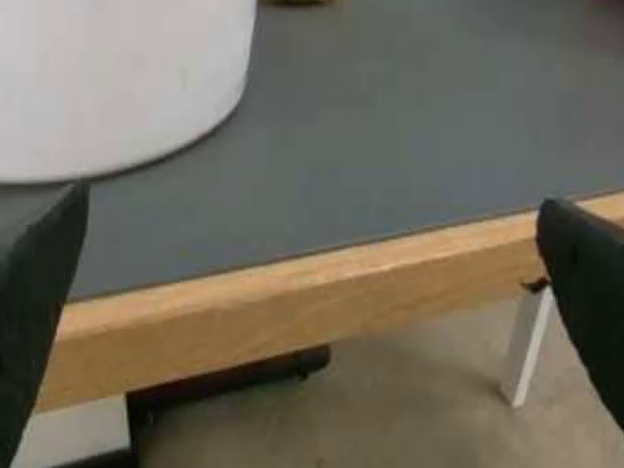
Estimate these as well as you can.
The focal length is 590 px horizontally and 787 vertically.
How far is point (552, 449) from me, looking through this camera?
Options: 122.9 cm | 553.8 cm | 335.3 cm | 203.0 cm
122.9 cm

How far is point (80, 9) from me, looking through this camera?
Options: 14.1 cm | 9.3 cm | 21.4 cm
21.4 cm

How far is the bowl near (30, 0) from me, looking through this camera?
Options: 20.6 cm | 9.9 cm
20.6 cm

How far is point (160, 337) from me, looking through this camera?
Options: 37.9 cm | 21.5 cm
21.5 cm

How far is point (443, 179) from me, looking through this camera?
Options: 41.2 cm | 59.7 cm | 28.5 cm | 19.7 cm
28.5 cm

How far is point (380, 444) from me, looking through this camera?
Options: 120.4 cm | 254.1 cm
120.4 cm

